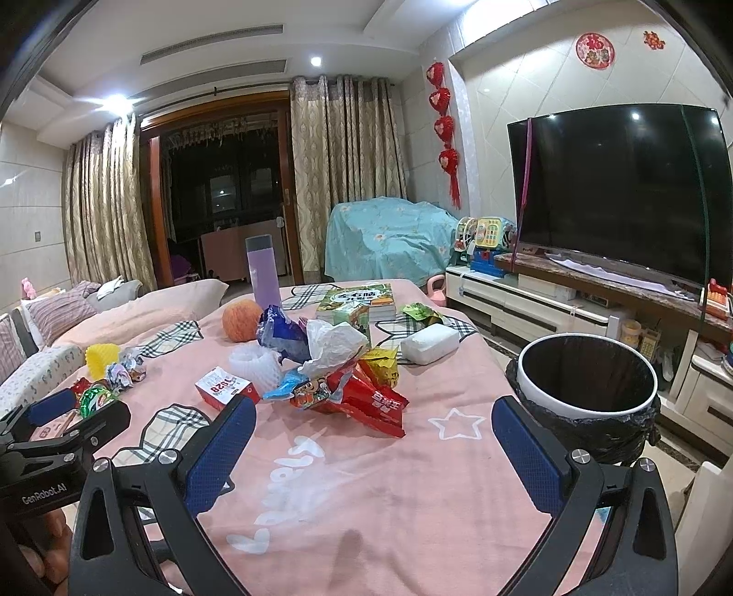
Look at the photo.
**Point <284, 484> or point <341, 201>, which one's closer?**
Point <284, 484>

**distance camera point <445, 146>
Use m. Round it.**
About 1.8 m

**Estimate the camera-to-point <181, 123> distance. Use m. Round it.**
About 1.8 m

